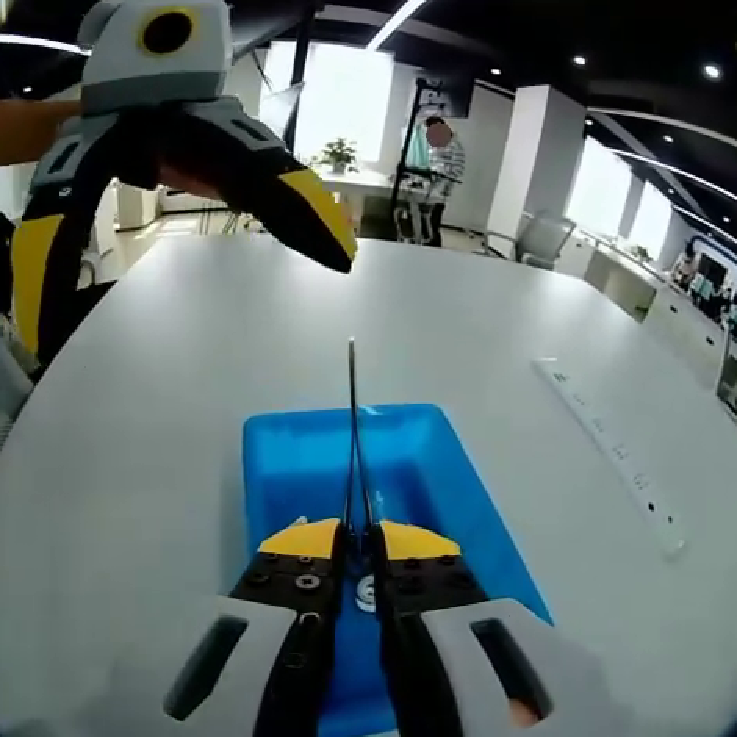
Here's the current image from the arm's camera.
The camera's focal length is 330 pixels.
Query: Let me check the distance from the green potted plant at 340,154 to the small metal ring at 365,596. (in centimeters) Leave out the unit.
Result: 326.4
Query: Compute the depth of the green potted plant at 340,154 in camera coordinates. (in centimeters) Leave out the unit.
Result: 259.0
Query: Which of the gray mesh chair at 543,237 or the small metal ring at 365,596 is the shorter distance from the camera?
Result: small metal ring
